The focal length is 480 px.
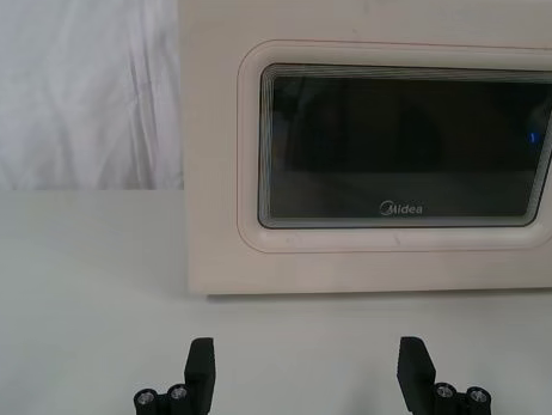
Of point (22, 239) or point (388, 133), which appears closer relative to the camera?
point (388, 133)

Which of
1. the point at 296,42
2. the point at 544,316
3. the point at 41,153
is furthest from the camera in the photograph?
the point at 41,153

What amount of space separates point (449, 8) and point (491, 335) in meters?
0.246

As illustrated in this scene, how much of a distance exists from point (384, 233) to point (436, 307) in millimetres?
82

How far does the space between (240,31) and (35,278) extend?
30.1cm

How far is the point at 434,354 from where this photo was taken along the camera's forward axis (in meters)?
0.350

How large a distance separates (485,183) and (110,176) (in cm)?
52.9

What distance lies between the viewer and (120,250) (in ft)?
1.591

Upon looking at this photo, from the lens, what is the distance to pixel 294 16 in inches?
11.77

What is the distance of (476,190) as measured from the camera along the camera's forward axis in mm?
376

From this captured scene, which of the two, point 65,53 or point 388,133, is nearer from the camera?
point 388,133

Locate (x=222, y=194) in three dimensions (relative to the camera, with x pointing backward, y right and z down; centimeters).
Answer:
(-35.1, -3.9, -1.0)

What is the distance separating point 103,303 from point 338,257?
0.203 meters

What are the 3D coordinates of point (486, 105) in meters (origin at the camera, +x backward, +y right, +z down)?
(-0.345, 0.156, -0.075)

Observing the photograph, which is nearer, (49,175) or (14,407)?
(14,407)

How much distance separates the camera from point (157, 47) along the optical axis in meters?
0.635

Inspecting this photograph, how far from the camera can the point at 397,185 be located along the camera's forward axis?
0.369m

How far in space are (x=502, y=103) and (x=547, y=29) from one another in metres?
0.057

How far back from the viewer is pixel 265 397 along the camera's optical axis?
315 mm

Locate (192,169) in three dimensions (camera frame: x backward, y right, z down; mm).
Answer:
(-340, -59, -28)

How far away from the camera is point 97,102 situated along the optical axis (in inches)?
25.88

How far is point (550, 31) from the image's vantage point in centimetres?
31.7

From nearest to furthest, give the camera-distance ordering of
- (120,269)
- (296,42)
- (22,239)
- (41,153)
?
(296,42) < (120,269) < (22,239) < (41,153)
